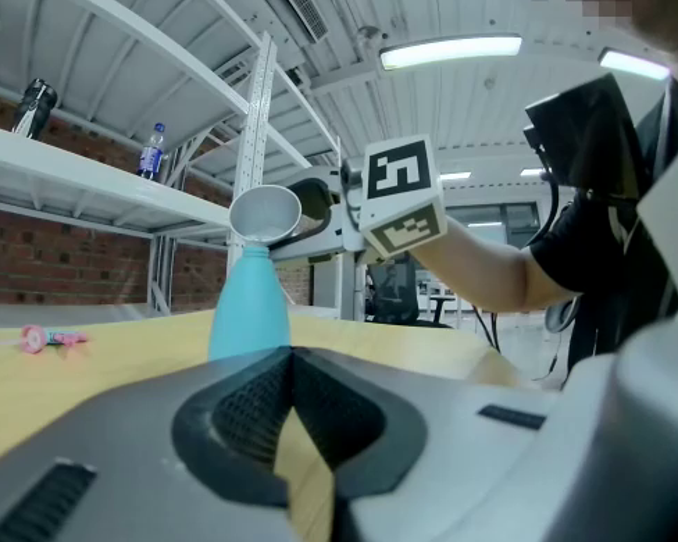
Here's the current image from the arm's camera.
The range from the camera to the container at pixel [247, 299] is 6 in.
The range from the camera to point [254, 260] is 7 in.
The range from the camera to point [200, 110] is 21 in.
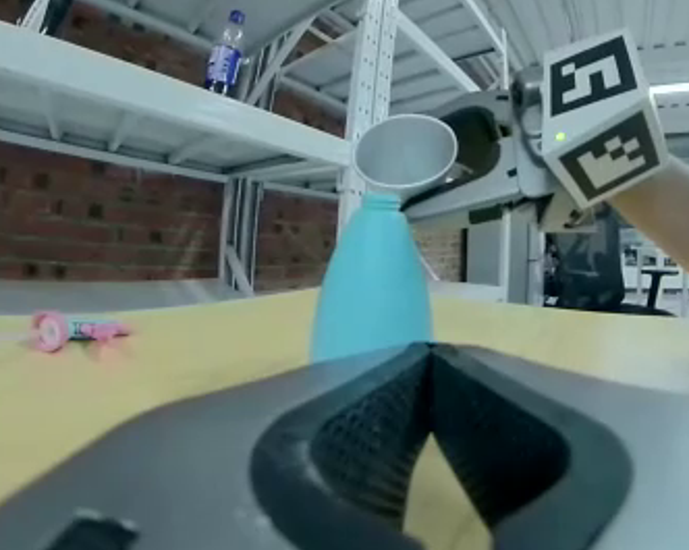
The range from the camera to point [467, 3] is 35 in.
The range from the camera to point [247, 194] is 42 in.
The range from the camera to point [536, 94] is 6 in.
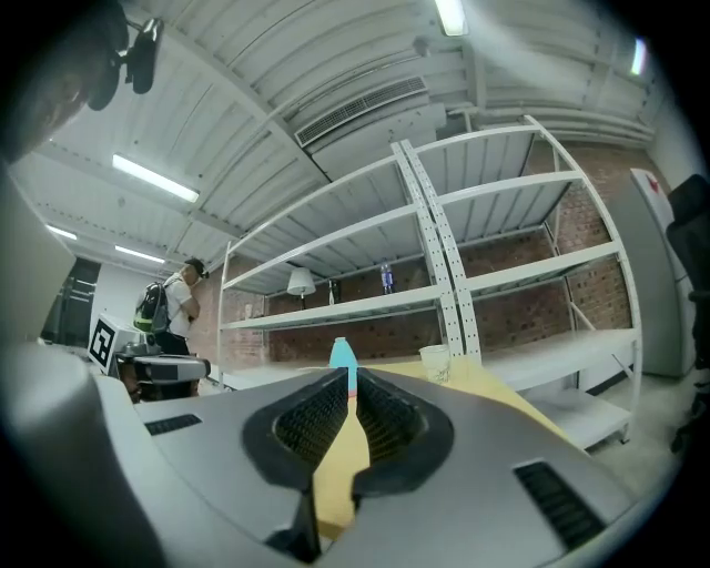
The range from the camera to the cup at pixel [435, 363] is 13 in.
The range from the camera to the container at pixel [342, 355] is 15 in.
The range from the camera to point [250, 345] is 81 in.
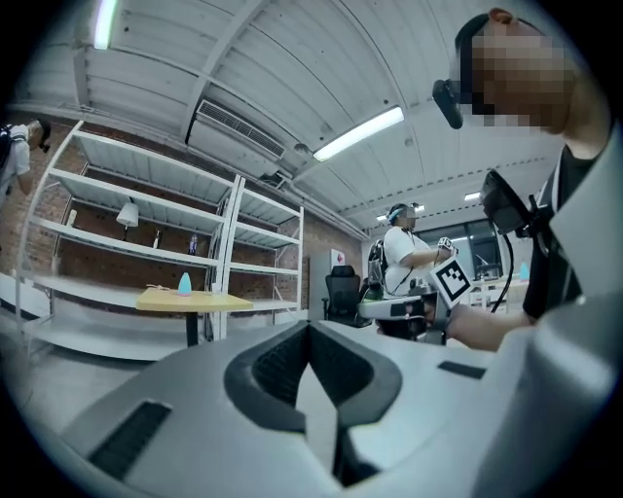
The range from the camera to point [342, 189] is 122 in.
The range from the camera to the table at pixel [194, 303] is 23 in.
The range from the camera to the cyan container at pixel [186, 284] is 29 in.
